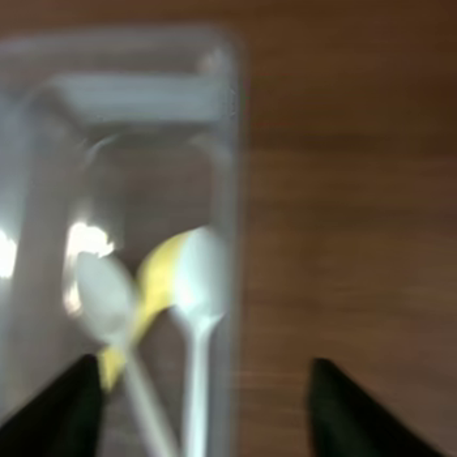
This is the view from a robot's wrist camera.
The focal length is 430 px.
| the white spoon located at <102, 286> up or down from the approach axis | down |
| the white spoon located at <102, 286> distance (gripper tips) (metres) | 0.180 |
